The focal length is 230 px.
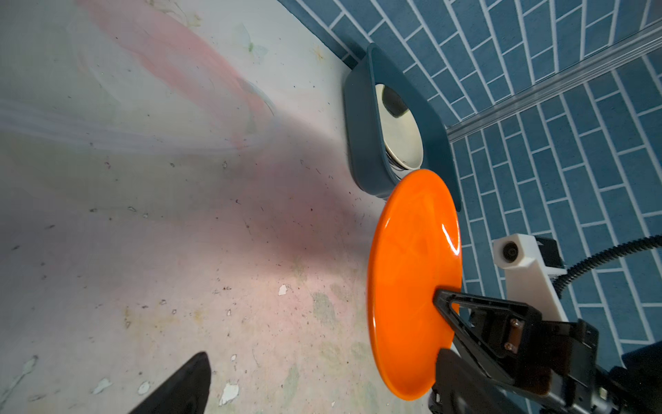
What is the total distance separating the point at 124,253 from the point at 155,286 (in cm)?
3.0

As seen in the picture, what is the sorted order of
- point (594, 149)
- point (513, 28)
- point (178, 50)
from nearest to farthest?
1. point (178, 50)
2. point (513, 28)
3. point (594, 149)

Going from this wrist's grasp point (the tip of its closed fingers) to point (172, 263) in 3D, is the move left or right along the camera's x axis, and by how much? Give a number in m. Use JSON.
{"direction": "left", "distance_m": 0.119}

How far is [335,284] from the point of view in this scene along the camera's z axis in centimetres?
30.8

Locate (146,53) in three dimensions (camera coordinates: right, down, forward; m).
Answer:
(-0.156, -0.144, 0.206)

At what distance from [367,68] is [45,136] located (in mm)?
366

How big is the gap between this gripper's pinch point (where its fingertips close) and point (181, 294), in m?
0.15

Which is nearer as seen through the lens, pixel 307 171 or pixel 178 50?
pixel 178 50

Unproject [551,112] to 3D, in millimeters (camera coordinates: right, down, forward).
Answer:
(561, -261, 569)

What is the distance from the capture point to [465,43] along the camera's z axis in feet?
1.51

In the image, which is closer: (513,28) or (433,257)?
(433,257)

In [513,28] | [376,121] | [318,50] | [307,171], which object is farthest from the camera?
[513,28]

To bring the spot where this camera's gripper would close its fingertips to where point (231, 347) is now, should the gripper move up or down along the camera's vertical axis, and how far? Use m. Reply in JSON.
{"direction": "down", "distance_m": 0.049}

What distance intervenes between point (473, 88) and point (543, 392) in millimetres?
635

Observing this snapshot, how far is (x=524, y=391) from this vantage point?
16.3 cm

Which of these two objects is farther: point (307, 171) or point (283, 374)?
point (307, 171)

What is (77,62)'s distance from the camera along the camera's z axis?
171 mm

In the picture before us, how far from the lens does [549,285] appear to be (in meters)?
0.20

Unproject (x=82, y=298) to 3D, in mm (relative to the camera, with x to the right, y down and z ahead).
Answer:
(-155, 43, 149)

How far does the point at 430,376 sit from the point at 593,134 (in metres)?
0.68

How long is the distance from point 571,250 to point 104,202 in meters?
0.80

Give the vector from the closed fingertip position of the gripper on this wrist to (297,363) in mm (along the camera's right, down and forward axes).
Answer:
(-25, 84, 152)

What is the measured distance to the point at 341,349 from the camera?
292 mm

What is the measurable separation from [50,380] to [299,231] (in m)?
0.21

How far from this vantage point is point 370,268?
0.14m

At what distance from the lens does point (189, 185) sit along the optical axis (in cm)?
20.6

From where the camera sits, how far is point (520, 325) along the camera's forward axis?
18.2cm
